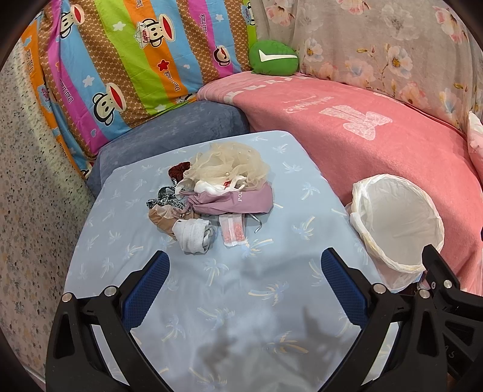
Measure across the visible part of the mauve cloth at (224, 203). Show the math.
True size ≈ 14.8 cm
Edge pixels: (192, 208), (272, 196)
Size in pixels = sqrt((272 - 192)^2 + (208 - 196)^2) = 81 px
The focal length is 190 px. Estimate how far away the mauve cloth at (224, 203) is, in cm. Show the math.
Depth = focal length * true size / size in pixels = 190 * 14.8 / 81 = 34.7 cm
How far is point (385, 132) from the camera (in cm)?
44.3
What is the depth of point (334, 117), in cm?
51.2
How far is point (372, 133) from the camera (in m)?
0.438
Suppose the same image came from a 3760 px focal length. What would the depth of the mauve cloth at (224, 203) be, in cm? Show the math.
Depth = focal length * true size / size in pixels = 3760 * 14.8 / 81 = 687.0 cm
